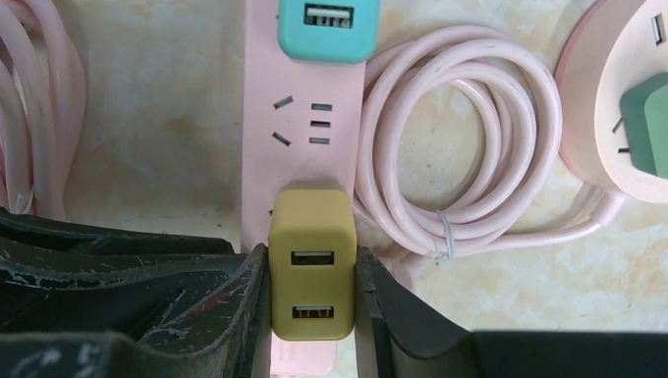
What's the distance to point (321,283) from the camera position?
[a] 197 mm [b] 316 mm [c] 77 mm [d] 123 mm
d

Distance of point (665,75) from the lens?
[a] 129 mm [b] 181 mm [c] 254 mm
b

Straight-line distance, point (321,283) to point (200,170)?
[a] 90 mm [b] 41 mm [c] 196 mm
a

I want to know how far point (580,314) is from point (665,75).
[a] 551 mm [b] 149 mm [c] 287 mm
b

